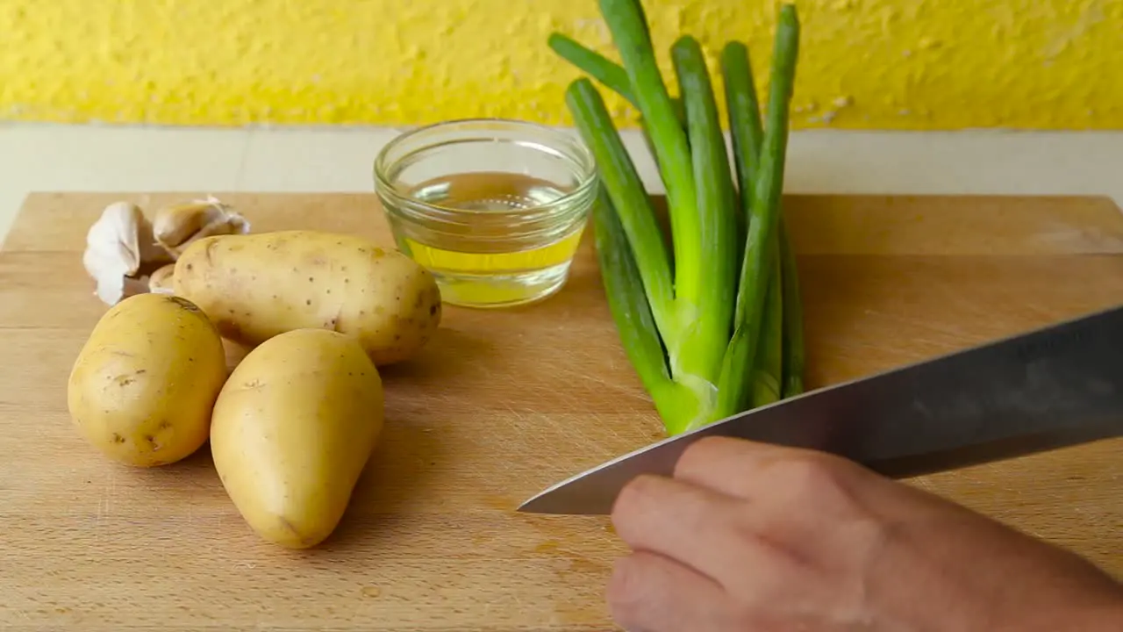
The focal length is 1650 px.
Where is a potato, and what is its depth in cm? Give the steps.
Position in the image: (312, 289)
Edges: (175, 269), (440, 309)
Apparent span = √((440 - 175)² + (309 - 269)²) = 268 px
Real span ≈ 10.1 cm
Depth = focal length × real span / apparent span = 1650 × 10.1 / 268 = 62.2 cm
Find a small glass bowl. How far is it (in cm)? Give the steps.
Position in the image: (489, 207)
Edges: (374, 178), (582, 229)
Apparent span = √((582 - 374)² + (229 - 178)²) = 214 px
Real span ≈ 8.9 cm
Depth = focal length × real span / apparent span = 1650 × 8.9 / 214 = 68.6 cm
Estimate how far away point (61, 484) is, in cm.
58.2
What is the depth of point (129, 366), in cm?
56.6
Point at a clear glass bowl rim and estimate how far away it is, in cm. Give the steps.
Position in the image: (533, 128)
Edges: (374, 164), (594, 162)
Apparent span = √((594 - 374)² + (164 - 162)²) = 220 px
Real span ≈ 9.4 cm
Depth = focal length × real span / apparent span = 1650 × 9.4 / 220 = 70.5 cm
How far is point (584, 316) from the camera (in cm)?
67.5
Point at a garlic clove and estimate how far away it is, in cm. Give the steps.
Position in the image: (120, 252)
Edges: (112, 304), (127, 203)
Apparent span = √((127 - 112)² + (304 - 203)²) = 102 px
Real span ≈ 4.2 cm
Depth = focal length × real span / apparent span = 1650 × 4.2 / 102 = 67.9 cm
